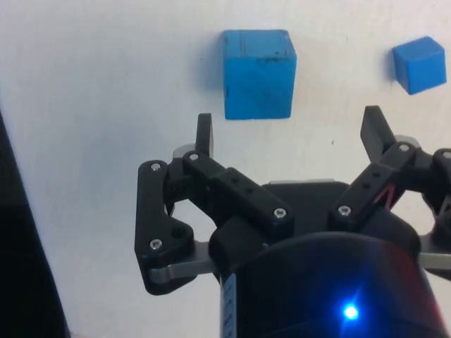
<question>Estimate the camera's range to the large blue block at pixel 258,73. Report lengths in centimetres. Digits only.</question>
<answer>30</answer>
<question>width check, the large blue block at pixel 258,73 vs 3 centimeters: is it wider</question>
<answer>Yes</answer>
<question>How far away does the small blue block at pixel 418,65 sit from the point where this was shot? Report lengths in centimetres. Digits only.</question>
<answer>33</answer>
